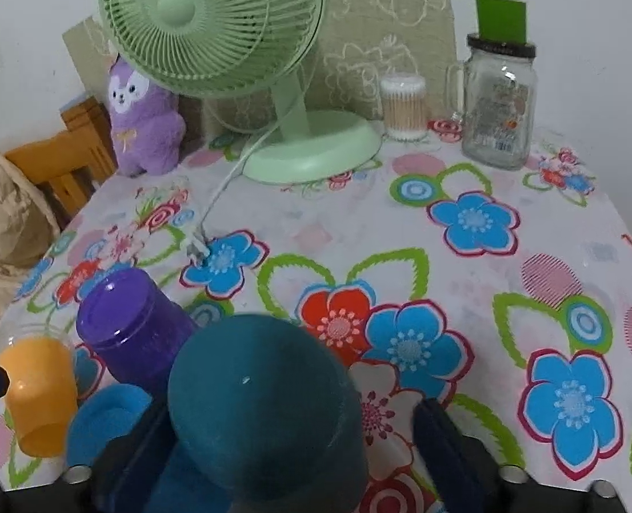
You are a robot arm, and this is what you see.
Input: Is there an orange cup in this image?
Output: Yes
Input: Which has the lower depth value, the spot at (472,473) or the blue cup at (110,421)?
Output: The spot at (472,473)
Input: Find the purple cup. Give the pixel, then the depth in centimetres.
Output: (132,330), 16 cm
Input: At which pixel can you see a teal cup, and how far away, in centimetres?
Output: (267,421), 8 cm
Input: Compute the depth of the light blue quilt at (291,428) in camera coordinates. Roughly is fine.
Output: I can't see the light blue quilt here.
